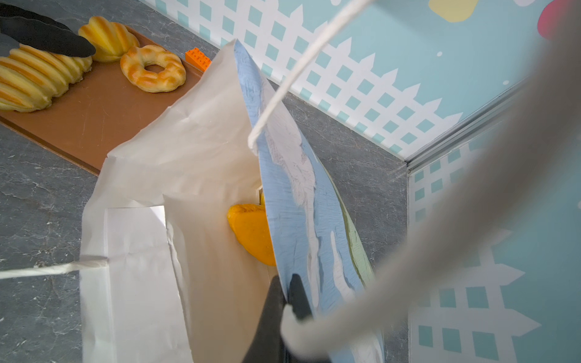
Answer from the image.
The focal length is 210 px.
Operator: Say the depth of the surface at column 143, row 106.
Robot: 35.6 cm.
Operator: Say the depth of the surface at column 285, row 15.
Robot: 43.3 cm.
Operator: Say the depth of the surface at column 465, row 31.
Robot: 36.6 cm.
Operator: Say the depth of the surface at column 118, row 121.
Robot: 33.0 cm.
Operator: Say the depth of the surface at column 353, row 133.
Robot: 54.3 cm.
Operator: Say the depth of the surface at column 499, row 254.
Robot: 34.1 cm.
